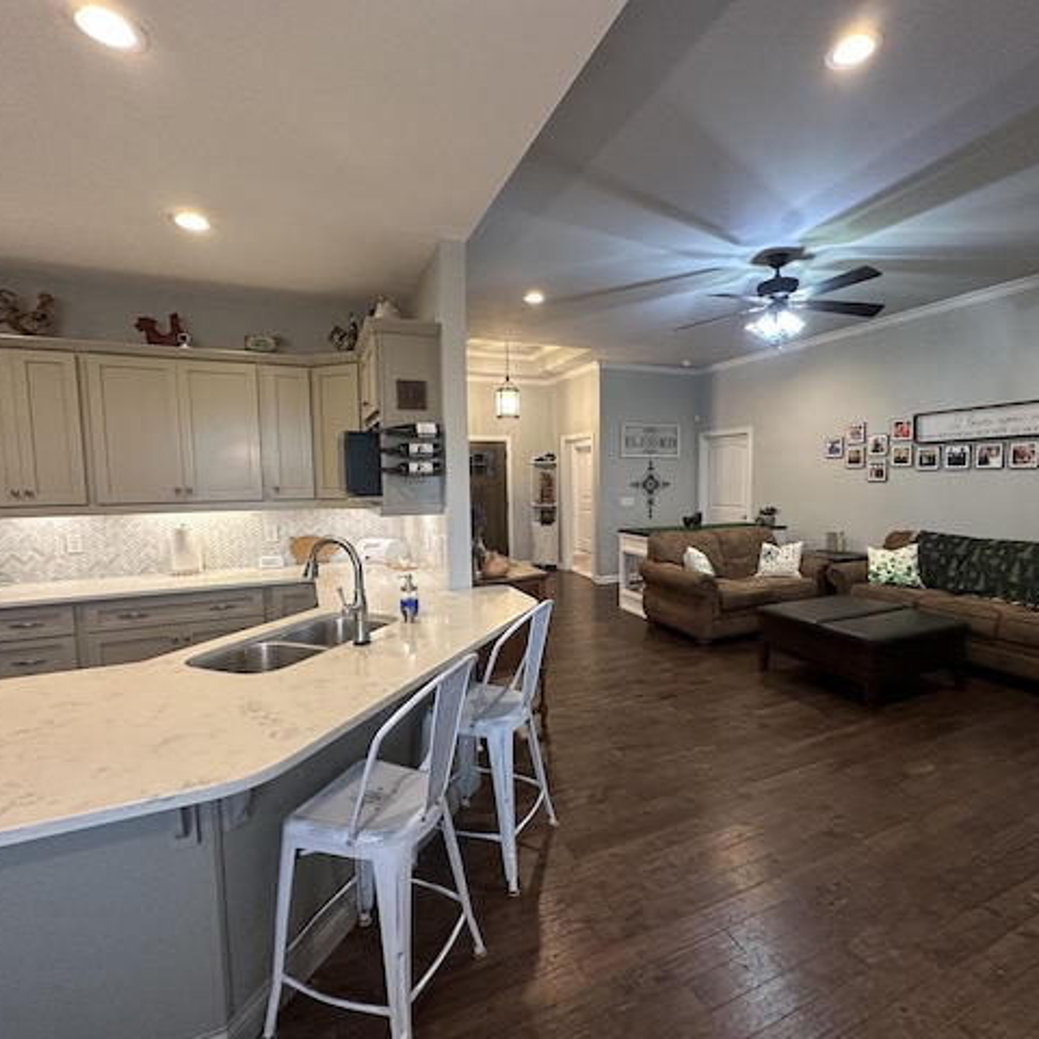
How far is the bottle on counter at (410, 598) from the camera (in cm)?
245.0
